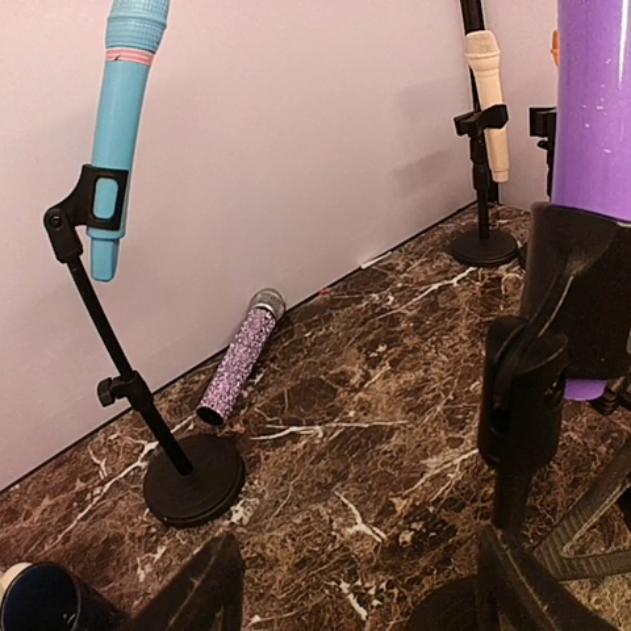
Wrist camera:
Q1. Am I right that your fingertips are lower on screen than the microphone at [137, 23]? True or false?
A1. True.

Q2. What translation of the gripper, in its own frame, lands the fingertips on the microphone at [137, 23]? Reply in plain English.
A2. 14.9 centimeters to the left, 17.4 centimeters up and 23.8 centimeters forward.

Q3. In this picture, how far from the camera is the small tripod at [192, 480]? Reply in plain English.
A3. 41.2 centimeters from the camera.

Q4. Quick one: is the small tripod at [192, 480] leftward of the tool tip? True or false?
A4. true

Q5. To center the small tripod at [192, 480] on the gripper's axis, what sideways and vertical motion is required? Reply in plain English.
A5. The gripper should go 16.0 centimeters to the left and 22.9 centimeters down.

